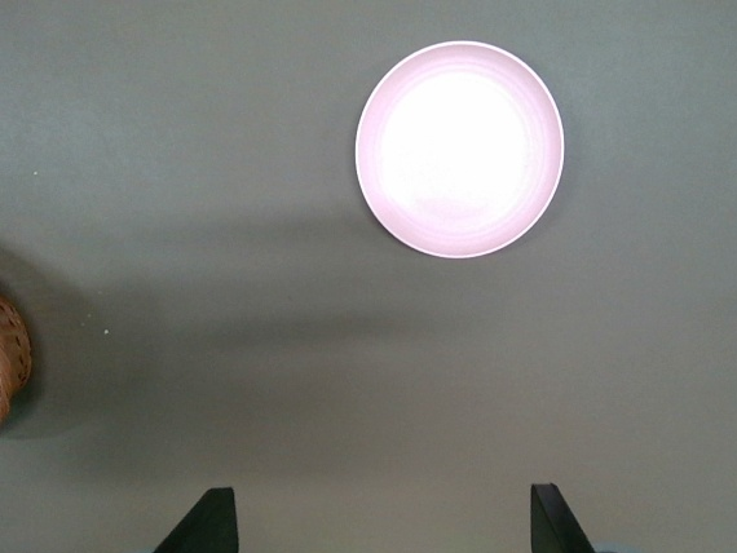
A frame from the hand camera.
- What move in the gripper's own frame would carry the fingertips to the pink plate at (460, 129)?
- 5.6 centimetres to the right, then 19.7 centimetres up, then 34.0 centimetres forward
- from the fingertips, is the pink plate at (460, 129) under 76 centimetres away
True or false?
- True
